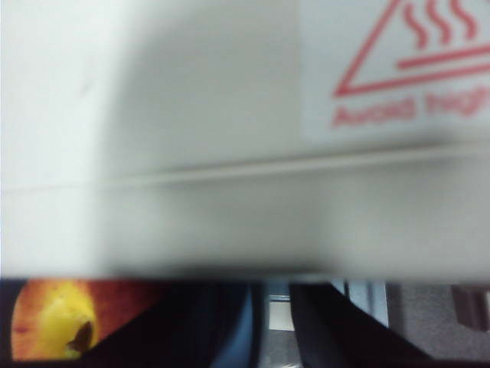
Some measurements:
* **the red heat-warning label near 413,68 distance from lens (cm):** 8.4
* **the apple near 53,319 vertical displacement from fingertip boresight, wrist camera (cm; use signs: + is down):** +0.8
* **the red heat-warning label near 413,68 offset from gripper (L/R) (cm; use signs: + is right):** +3.9
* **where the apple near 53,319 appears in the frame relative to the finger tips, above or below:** below
